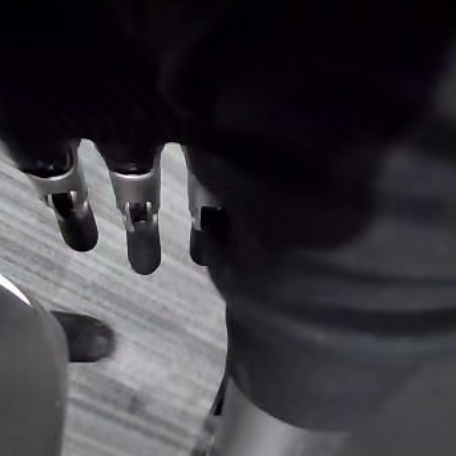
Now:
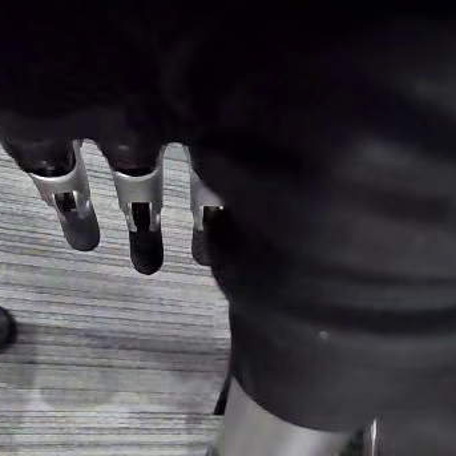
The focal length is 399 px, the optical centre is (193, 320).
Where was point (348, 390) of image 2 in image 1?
on the gripper
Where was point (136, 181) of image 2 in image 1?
on the gripper
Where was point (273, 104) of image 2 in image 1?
on the gripper
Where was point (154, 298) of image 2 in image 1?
hidden
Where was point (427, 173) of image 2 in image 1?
on the gripper
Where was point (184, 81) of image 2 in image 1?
on the gripper
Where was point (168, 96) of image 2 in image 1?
on the gripper
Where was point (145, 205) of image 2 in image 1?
on the gripper
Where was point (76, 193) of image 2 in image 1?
on the gripper
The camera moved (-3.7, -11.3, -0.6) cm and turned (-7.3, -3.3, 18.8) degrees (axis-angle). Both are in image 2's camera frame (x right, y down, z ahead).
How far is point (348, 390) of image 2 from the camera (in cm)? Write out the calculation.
In image 1: it moves with the camera, so can't triangulate
Depth by eye ≈ 8.3 cm
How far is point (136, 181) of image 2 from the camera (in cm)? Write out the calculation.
In image 1: it moves with the camera, so can't triangulate
Depth by eye ≈ 14.6 cm
